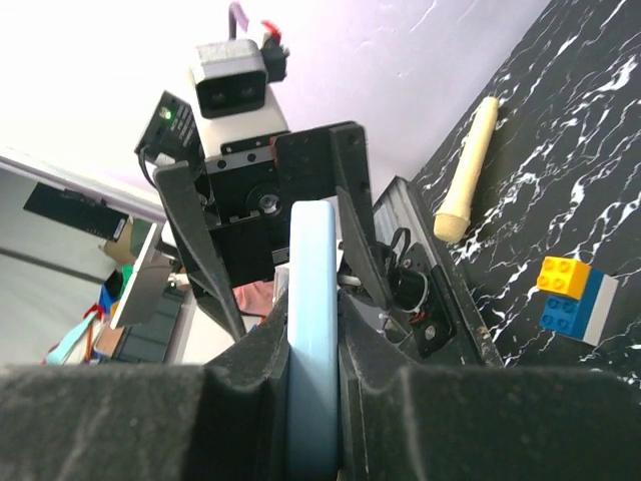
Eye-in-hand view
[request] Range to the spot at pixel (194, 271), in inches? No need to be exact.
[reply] 10
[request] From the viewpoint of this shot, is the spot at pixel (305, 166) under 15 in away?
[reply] Yes.
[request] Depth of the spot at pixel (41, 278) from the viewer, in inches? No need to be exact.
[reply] 110
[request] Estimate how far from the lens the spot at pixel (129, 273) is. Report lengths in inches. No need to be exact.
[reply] 113
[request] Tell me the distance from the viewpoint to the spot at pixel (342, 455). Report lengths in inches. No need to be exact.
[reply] 3
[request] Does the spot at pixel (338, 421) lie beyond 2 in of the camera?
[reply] Yes.
